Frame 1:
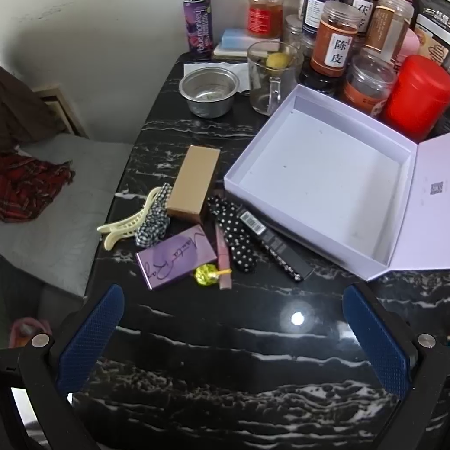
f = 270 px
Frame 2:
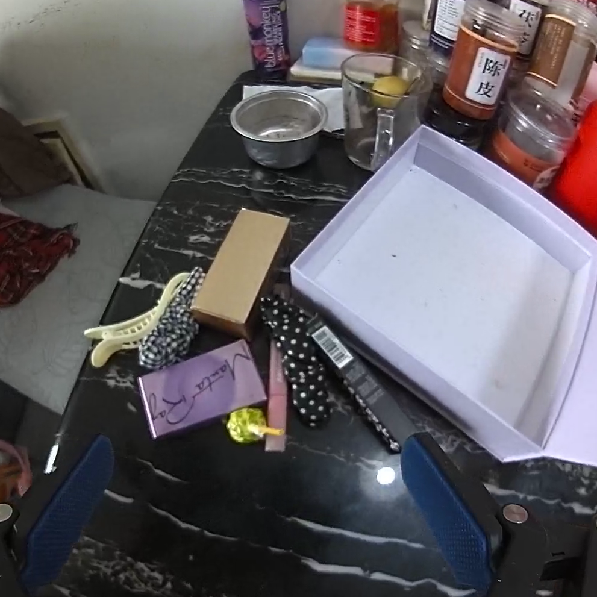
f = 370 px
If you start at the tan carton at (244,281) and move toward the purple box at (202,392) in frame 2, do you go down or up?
down
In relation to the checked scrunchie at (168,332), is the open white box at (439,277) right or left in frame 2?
right
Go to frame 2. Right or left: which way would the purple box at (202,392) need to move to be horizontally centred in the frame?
right
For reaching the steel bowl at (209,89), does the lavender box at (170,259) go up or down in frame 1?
up
